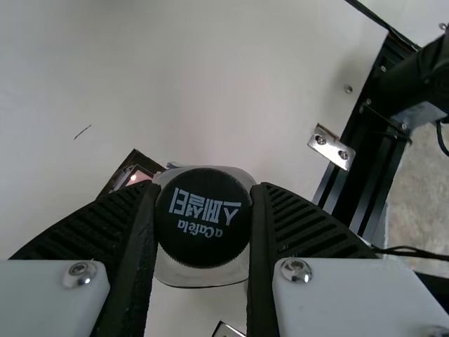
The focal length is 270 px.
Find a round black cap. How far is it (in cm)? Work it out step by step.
Position in the image: (203, 206)
Edge pixels: (199, 267), (205, 168)
Apparent size = √((205 - 199)² + (267 - 168)²) = 99 px
Actual size ≈ 3.9 cm
Depth = focal length × actual size / apparent size = 270 × 3.9 / 99 = 10.6 cm
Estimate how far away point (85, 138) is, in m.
0.304
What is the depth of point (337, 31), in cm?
42.5
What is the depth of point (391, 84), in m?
0.369
